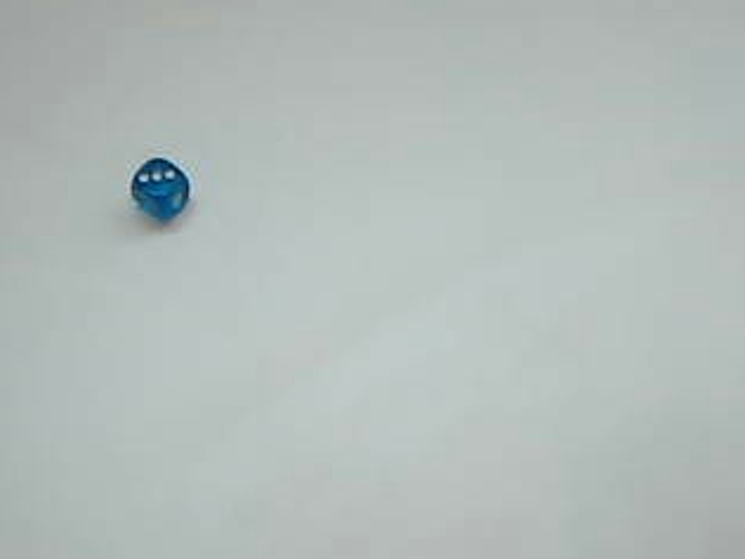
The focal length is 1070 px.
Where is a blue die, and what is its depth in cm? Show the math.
Position in the image: (161, 189)
Endpoints: (140, 168), (182, 209)
Apparent size = sqrt((182 - 140)**2 + (209 - 168)**2) = 59 px
True size ~ 1.5 cm
Distance = focal length * true size / apparent size = 1070 * 1.5 / 59 = 27.2 cm
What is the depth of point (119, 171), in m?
0.292
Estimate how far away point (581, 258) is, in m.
0.284
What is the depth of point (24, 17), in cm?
31.3
